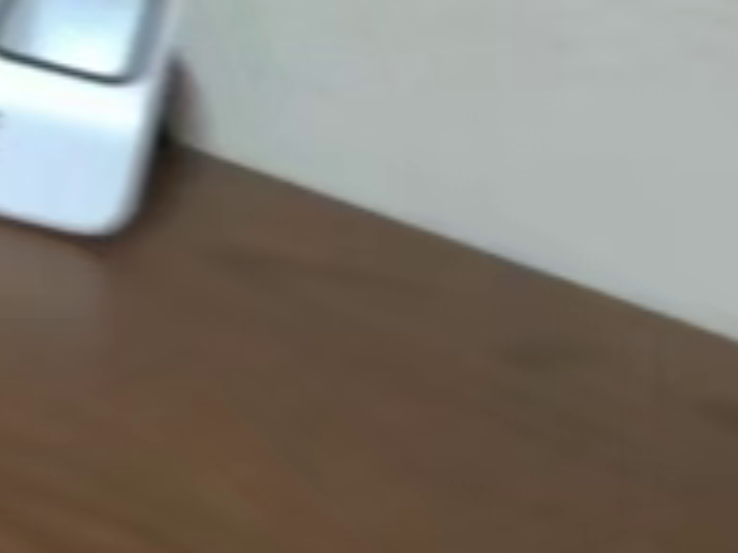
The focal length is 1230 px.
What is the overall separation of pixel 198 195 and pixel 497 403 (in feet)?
0.593

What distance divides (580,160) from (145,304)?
0.238 metres

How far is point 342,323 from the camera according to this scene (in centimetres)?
52.5

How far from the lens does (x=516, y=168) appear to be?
0.620 meters

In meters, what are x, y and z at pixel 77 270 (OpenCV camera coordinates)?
(-0.120, -0.002, 0.494)

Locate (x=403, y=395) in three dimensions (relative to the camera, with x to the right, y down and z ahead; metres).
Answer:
(0.012, 0.047, 0.491)

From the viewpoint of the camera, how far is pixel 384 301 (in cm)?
55.4

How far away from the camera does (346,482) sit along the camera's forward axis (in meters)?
0.428

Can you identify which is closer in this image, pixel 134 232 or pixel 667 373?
pixel 134 232

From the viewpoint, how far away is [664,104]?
1.956 feet

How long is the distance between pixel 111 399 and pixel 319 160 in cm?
24.3

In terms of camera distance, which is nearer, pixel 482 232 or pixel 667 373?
pixel 667 373

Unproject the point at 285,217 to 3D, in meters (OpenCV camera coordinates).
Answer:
(-0.042, -0.028, 0.599)

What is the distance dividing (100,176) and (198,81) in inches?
5.88

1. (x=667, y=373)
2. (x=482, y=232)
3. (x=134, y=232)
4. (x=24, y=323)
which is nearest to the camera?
(x=24, y=323)

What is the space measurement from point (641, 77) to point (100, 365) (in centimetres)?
29.6

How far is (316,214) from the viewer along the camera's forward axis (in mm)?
615

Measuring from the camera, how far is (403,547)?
1.336 feet

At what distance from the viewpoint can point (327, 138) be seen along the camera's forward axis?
631 millimetres

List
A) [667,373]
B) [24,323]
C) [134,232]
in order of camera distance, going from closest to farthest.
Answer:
1. [24,323]
2. [134,232]
3. [667,373]

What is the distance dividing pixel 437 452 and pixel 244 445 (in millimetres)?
76

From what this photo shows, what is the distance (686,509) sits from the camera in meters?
0.486

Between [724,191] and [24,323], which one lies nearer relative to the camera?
[24,323]
